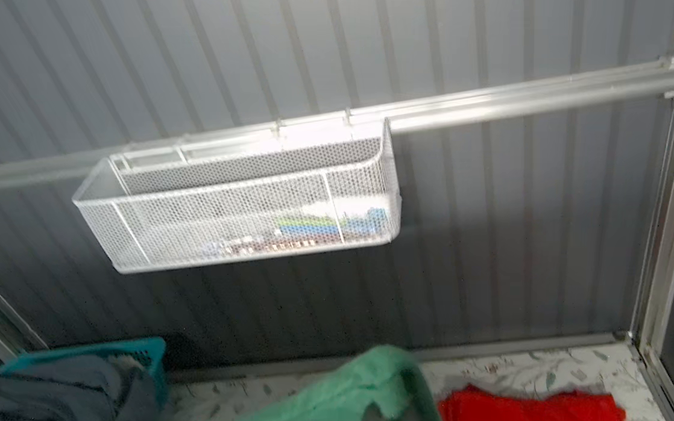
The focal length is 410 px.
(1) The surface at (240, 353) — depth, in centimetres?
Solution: 88.1cm
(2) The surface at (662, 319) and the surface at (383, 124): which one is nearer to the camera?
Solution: the surface at (383, 124)
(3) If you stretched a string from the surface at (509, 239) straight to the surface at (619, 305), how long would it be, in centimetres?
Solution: 25.3cm
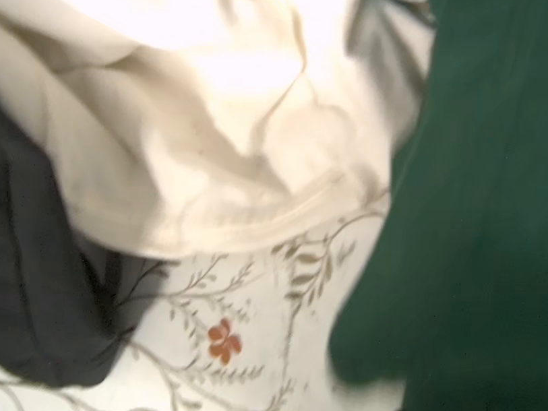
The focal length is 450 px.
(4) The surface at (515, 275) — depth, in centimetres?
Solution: 10.8cm
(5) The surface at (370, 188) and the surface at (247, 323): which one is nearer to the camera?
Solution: the surface at (370, 188)
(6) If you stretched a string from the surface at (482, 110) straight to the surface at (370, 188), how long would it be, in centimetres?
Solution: 3.8cm
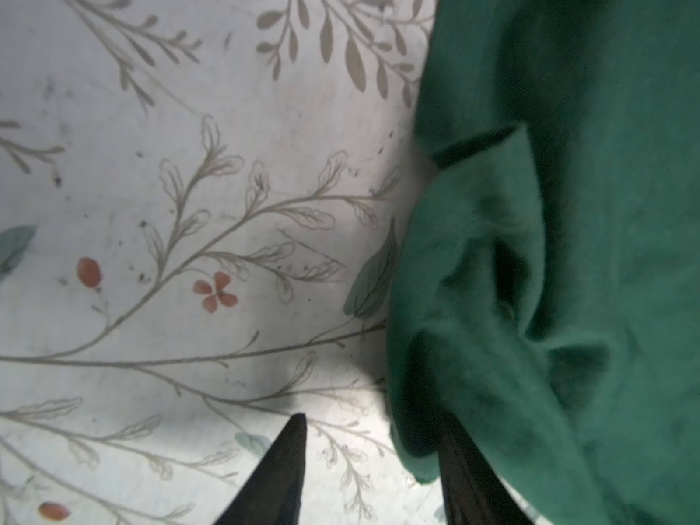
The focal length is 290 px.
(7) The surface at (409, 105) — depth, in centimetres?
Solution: 9.7cm
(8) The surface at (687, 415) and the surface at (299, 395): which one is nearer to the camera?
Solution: the surface at (299, 395)
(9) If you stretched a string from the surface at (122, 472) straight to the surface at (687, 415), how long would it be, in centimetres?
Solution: 23.4cm
